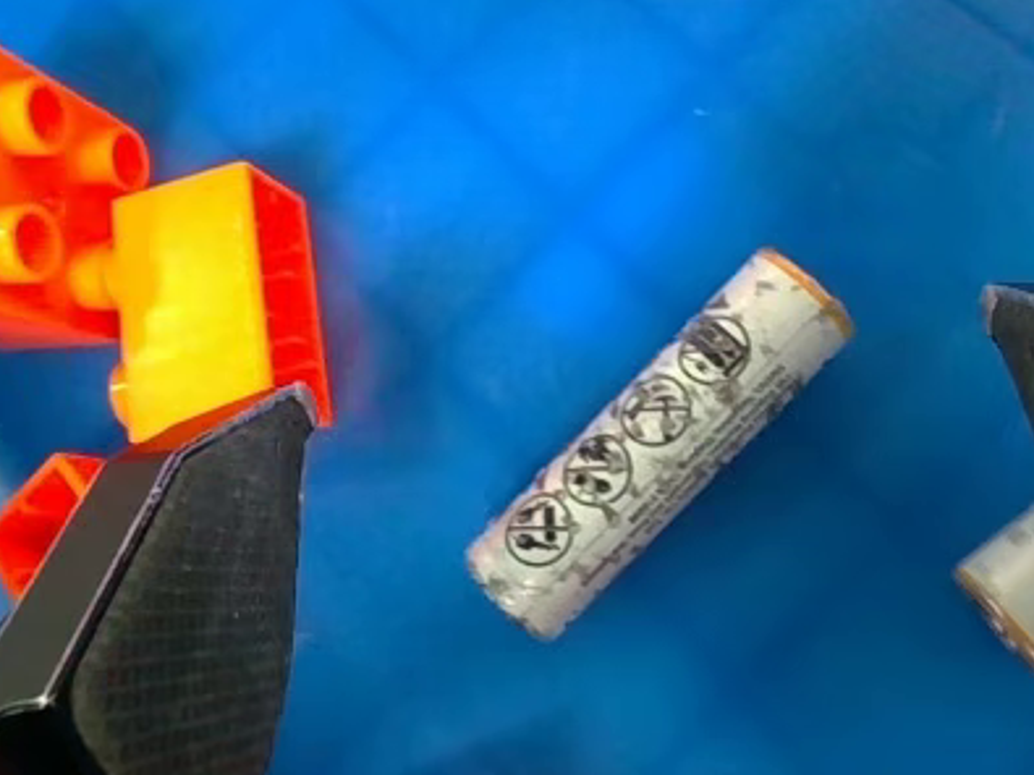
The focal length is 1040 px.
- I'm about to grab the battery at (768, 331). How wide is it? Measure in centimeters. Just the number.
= 1.4
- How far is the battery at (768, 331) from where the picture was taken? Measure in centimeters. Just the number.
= 11.9
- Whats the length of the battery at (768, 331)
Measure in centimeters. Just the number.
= 5.2
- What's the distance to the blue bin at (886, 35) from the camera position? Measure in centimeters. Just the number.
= 13.2
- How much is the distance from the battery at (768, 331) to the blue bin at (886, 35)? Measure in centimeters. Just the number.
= 4.4
